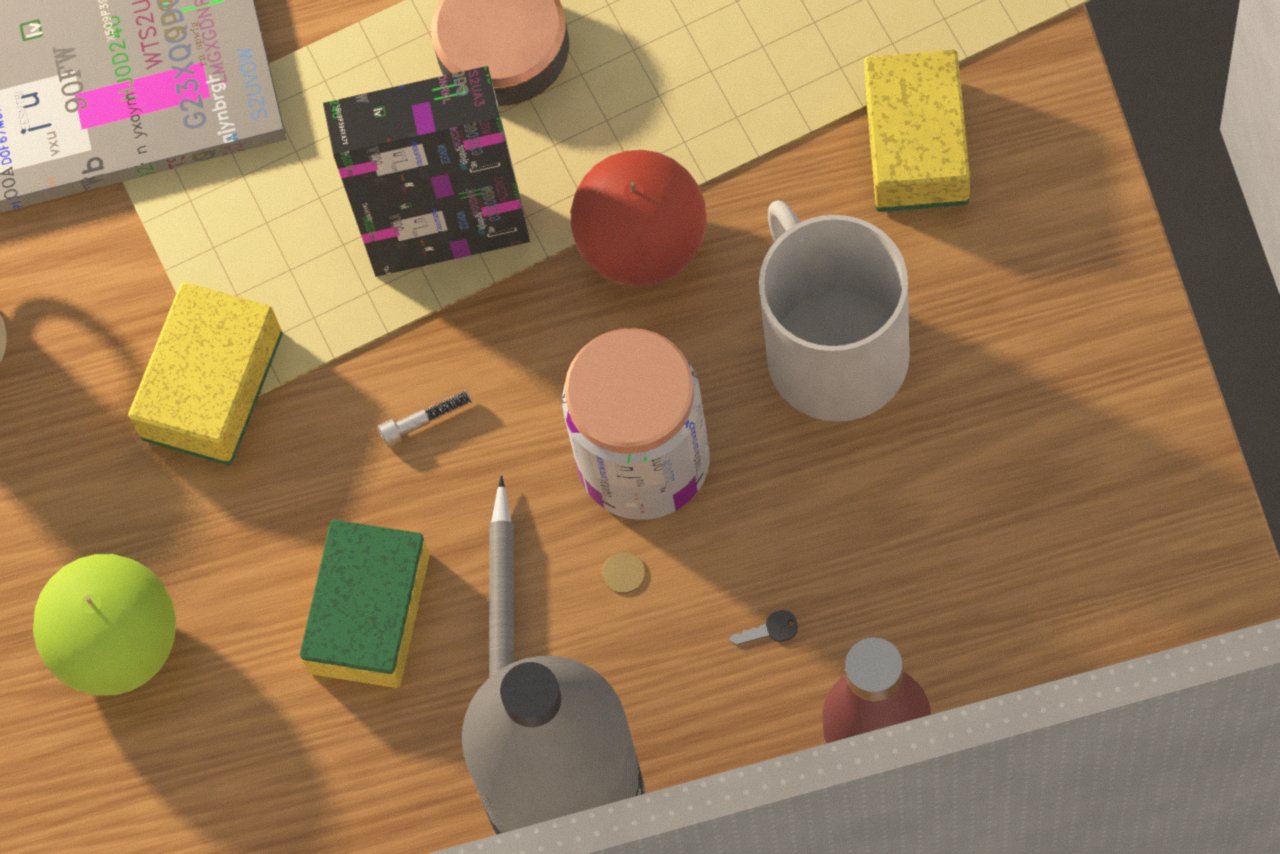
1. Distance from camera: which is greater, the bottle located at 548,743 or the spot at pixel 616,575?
spot at pixel 616,575
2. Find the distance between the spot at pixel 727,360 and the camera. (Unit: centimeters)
229
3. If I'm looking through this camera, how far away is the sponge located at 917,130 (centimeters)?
229
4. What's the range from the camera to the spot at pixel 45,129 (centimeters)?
237
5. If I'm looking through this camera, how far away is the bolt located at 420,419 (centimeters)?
228
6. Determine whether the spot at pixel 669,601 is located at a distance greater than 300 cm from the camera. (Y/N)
N.
